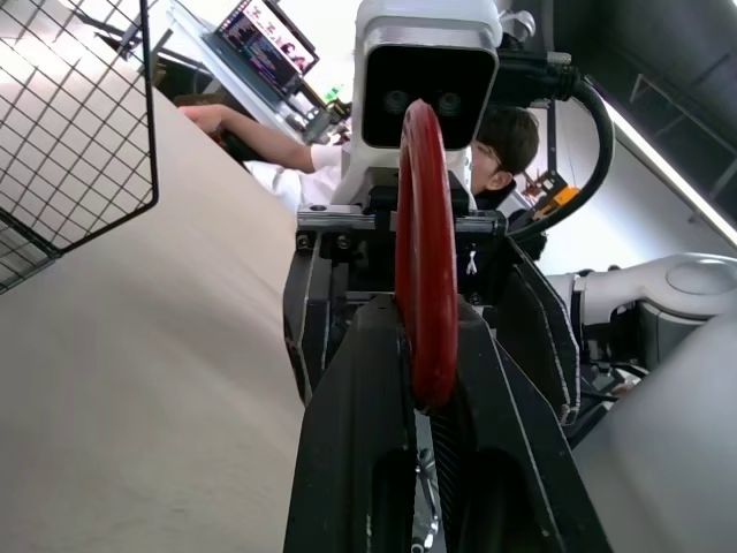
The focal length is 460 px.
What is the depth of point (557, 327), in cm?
12.9
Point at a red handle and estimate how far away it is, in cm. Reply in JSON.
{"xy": [426, 285], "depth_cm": 6.4}
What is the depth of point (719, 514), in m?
0.245
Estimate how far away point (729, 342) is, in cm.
27.8
